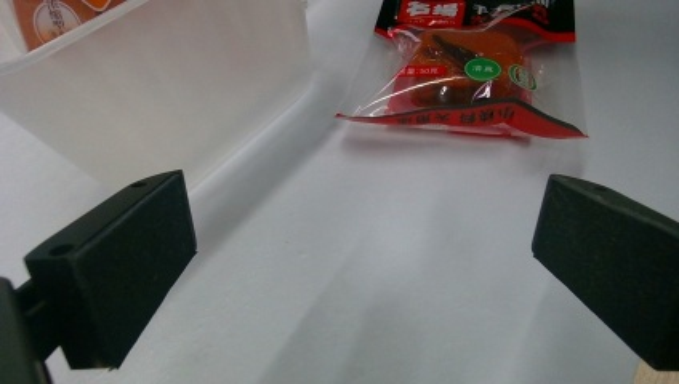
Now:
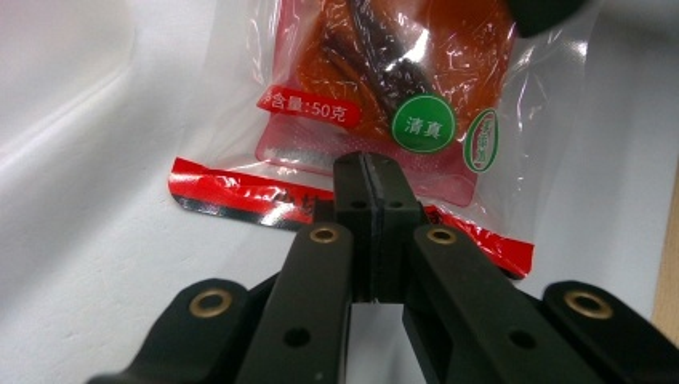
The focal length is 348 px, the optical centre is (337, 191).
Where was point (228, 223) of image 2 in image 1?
[368, 163]
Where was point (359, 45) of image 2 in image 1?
[442, 50]
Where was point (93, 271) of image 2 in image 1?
[299, 186]
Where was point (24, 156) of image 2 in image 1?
[261, 136]
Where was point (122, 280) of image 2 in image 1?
[314, 191]
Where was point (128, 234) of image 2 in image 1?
[315, 170]
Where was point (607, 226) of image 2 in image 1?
[651, 158]
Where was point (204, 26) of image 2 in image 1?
[346, 64]
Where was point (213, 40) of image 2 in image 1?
[353, 71]
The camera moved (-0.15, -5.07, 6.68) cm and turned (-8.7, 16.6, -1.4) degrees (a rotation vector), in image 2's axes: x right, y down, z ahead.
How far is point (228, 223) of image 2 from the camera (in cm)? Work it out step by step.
In image 1: (368, 163)
Lens distortion: small
With the camera's turn undone = (368, 163) rotated by (8.7, -16.6, 1.4) degrees = (267, 107)
Parallax in y = 107 - 223 = -116 px
Pixels from centre = 107 - 191 = -84 px
Depth = (focal length · move down - pixels from centre · move ahead) / parallax = (348 · (-5.07) - (-84) · 6.68) / (-116) = (-1764.36 - (-561.12)) / (-116) = -1203.24 / (-116) = 10.4 cm
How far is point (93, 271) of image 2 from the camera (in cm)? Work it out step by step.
In image 1: (299, 186)
Lens distortion: small
With the camera's turn undone = (299, 186) rotated by (8.7, -16.6, 1.4) degrees = (190, 127)
Parallax in y = 127 - 271 = -144 px
Pixels from centre = 127 - 191 = -64 px
Depth = (focal length · move down - pixels from centre · move ahead) / parallax = (348 · (-5.07) - (-64) · 6.68) / (-144) = (-1764.36 - (-427.52)) / (-144) = -1336.84 / (-144) = 9.3 cm
